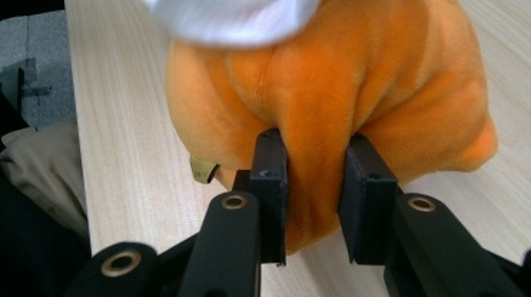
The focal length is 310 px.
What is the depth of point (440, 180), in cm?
16.8
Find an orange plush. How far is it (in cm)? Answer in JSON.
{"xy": [374, 74], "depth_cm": 8.3}
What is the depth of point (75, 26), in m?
0.261
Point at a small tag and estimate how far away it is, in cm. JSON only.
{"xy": [203, 169], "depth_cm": 12.2}
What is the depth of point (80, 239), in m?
0.255
